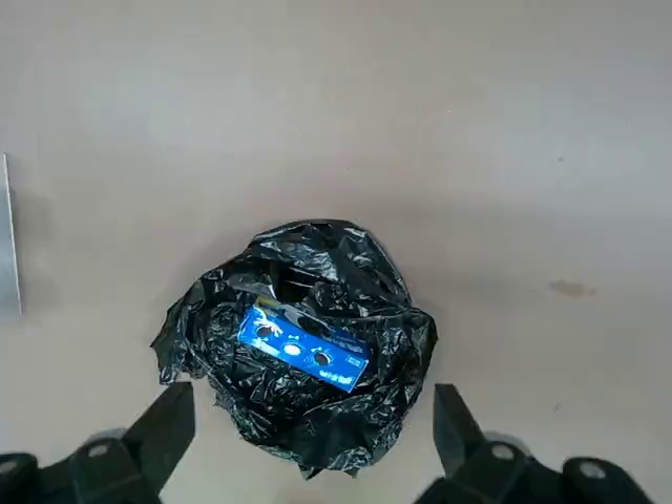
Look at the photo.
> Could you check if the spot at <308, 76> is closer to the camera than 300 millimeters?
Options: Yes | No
No
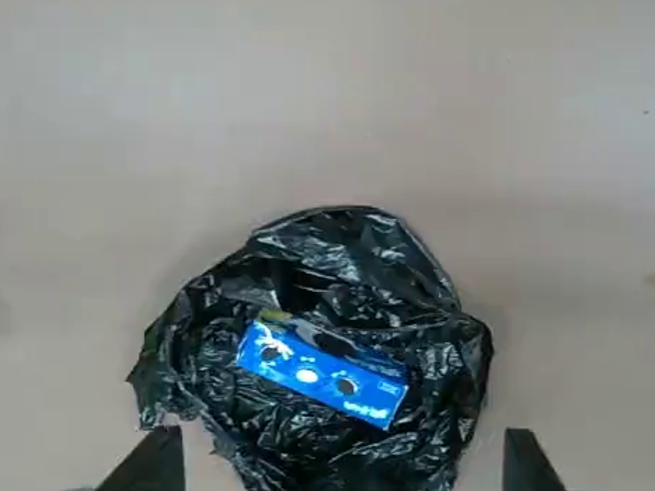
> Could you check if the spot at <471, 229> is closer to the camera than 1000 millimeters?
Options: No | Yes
Yes
